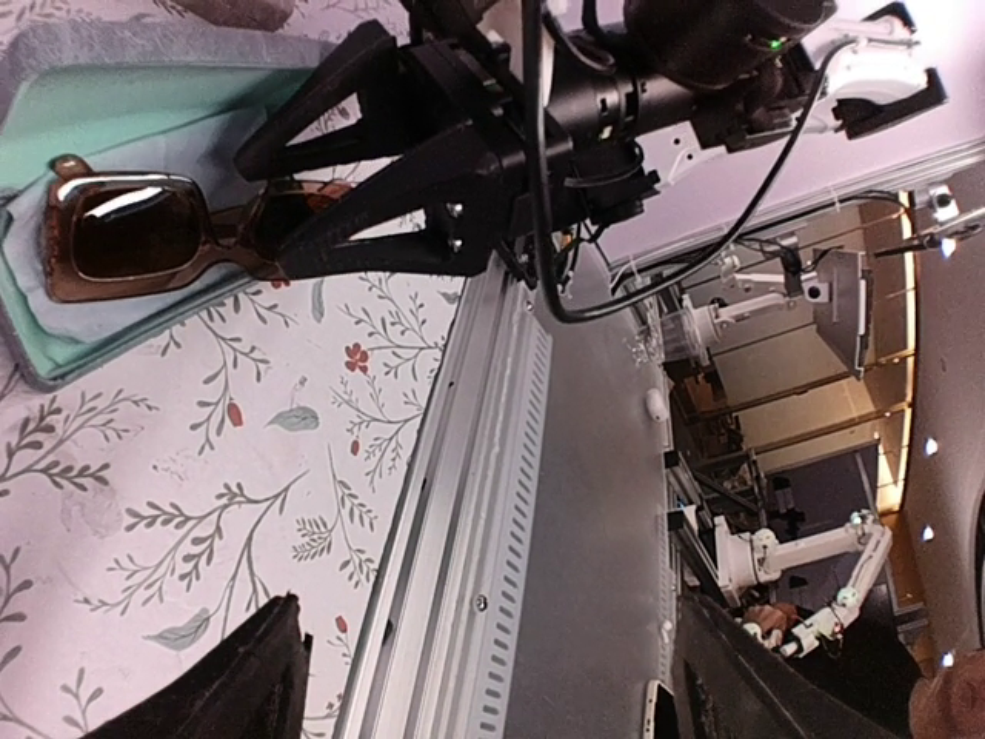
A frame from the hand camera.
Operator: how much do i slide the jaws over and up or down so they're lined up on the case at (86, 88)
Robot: 0.112 m to the left, 0.112 m up
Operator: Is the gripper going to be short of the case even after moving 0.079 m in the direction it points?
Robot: No
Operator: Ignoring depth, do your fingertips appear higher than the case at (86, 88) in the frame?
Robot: No
